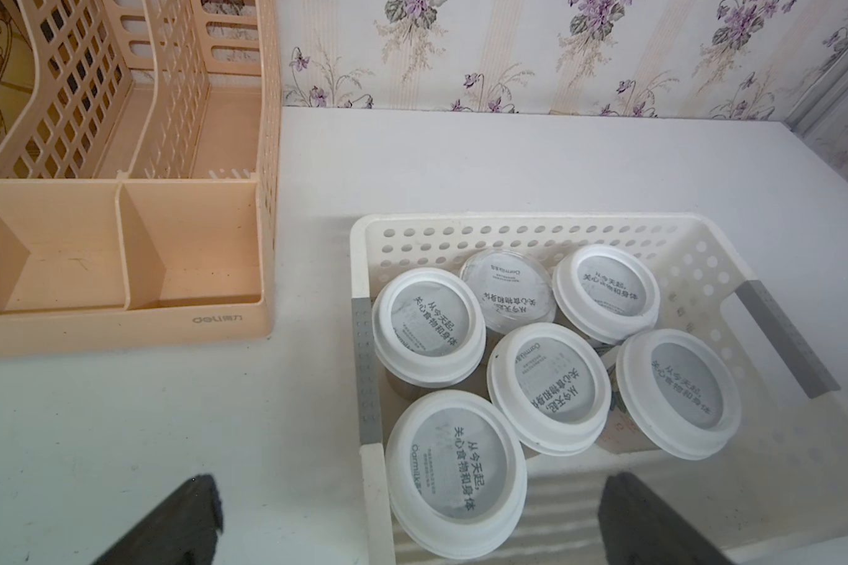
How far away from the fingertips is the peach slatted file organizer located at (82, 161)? Around 415 millimeters
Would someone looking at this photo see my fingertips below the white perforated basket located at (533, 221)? Yes
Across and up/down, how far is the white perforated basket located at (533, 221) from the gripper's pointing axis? 92 millimeters right, then 33 millimeters down
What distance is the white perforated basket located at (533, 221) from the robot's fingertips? Around 254 millimeters
